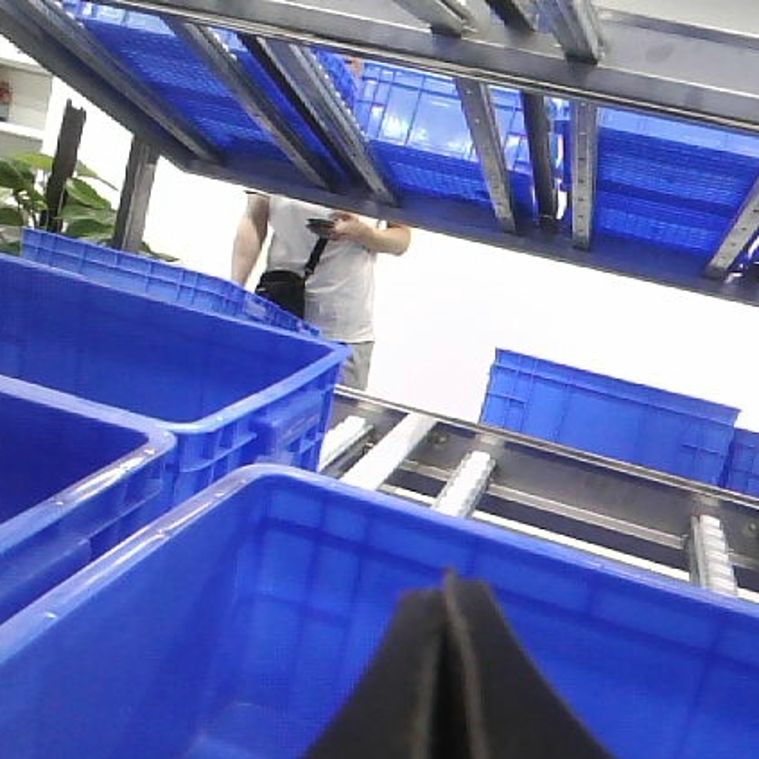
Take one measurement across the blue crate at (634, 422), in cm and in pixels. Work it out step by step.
Actual size ~ 42.2 cm
Opposite edges: (488, 386), (726, 446)
Size in pixels = sqrt((726 - 488)**2 + (446 - 386)**2) = 245 px
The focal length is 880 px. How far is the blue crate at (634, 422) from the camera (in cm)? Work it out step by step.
Depth = focal length * actual size / size in pixels = 880 * 42.2 / 245 = 151.6 cm
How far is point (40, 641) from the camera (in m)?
0.331
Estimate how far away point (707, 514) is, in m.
1.158
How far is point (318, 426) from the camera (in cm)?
79.7
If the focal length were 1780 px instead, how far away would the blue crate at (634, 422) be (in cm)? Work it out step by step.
Depth = focal length * actual size / size in pixels = 1780 * 42.2 / 245 = 306.6 cm
